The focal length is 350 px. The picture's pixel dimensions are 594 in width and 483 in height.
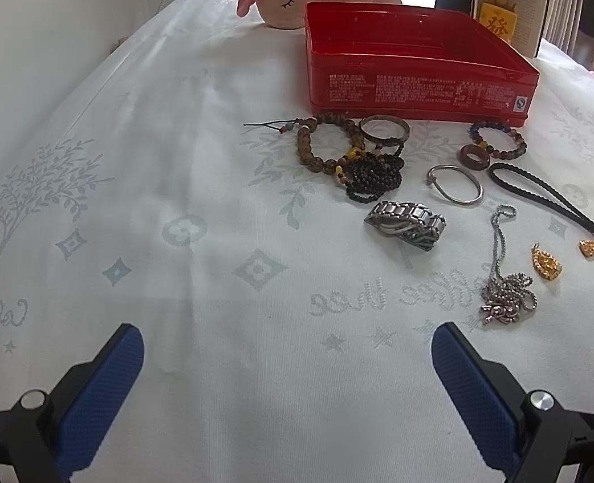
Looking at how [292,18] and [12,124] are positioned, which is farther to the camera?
[12,124]

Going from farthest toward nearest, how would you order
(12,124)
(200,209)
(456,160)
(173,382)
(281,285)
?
(12,124)
(456,160)
(200,209)
(281,285)
(173,382)

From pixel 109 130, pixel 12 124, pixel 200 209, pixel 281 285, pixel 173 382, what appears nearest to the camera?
pixel 173 382

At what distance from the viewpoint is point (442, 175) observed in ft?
0.878

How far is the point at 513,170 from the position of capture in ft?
0.870

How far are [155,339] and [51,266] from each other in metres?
0.121

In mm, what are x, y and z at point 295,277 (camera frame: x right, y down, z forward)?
(-1, 22, 213)

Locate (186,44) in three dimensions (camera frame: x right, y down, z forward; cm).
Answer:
(-18.6, -33.3, 50.4)

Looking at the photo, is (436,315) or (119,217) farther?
(119,217)

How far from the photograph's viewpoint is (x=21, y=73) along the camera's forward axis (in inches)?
31.00

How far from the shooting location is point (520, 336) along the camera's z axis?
17.6cm

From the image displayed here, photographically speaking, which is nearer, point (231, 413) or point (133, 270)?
point (231, 413)

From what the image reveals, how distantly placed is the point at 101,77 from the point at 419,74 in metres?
0.475

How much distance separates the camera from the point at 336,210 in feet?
0.814

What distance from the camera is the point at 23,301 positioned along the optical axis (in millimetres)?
206

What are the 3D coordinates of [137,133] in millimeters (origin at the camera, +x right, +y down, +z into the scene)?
(-168, -113, 331)

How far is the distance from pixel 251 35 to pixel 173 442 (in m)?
0.565

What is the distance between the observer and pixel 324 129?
0.313 m

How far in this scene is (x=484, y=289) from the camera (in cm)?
19.8

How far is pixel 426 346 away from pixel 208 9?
0.801 m

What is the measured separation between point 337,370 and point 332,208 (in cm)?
11.8

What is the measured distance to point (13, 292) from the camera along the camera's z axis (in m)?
0.210

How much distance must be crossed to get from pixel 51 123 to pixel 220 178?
1.046 feet
